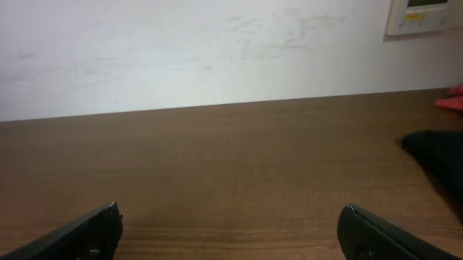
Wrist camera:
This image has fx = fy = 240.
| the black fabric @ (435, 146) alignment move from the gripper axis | 307 mm right, 98 mm down |
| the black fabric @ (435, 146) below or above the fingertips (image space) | above |
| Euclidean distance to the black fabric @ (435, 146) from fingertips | 400 mm |
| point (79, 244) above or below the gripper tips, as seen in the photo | below |
